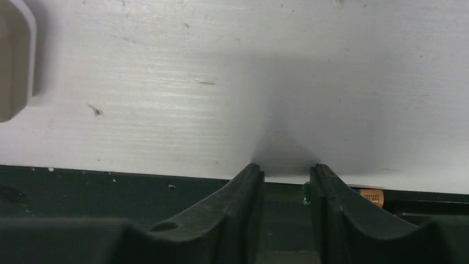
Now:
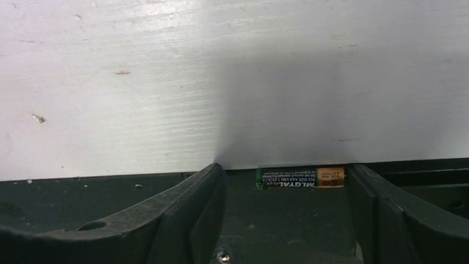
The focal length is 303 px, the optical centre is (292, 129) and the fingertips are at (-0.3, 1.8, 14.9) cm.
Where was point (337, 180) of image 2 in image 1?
[377, 202]
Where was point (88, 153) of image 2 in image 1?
[133, 150]
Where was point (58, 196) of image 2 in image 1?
[77, 187]
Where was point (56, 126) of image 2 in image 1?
[112, 120]
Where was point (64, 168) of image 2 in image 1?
[100, 161]
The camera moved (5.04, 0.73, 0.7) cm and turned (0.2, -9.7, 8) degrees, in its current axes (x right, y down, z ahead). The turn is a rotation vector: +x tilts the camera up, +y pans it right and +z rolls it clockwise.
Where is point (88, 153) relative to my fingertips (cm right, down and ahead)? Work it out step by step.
Same point in image 1: (133, 150)
Lens distortion: small
With the camera's turn undone = (133, 150) rotated by (-0.2, 9.7, -8) degrees = (198, 167)
Shift in x = 198 - 88 = 110 px
Pixels from centre = 198 - 292 = -94 px
Depth = (focal length * move right - pixels from centre * move ahead) / shift = (303 * 5.04 - (-94) * 0.7) / 110 = (1527.12 - (-65.8)) / 110 = 1592.92 / 110 = 14.5 cm
Right of the camera = (x - centre x) * depth / focal length = (88 - 292) * 14.5 / 303 = -9.8 cm
Down from the camera = (y - centre y) * depth / focal length = (153 - 129) * 14.5 / 303 = 1.1 cm
From the fingertips = (right, down, depth) - fingertips = (-9.8, 1.1, 14.5) - (-0.3, 1.8, 14.9) = (-9.5, -0.7, -0.4) cm
Would the fingertips close on that exact spot? no
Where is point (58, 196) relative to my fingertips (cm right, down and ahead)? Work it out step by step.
Same point in image 1: (77, 187)
Lens distortion: small
With the camera's turn undone = (77, 187) rotated by (-0.2, 9.7, -8) degrees = (155, 206)
Shift in x = 155 - 58 = 97 px
Pixels from centre = 155 - 292 = -137 px
Depth = (focal length * move right - pixels from centre * move ahead) / shift = (303 * 5.04 - (-137) * 0.7) / 97 = (1527.12 - (-95.9)) / 97 = 1623.02 / 97 = 16.7 cm
Right of the camera ≈ -13.1 cm
Down from the camera ≈ 3.8 cm
From the fingertips = (right, down, depth) - fingertips = (-13.1, 3.8, 16.7) - (-0.3, 1.8, 14.9) = (-12.8, 2.0, 1.8) cm
Would the fingertips close on that exact spot? no
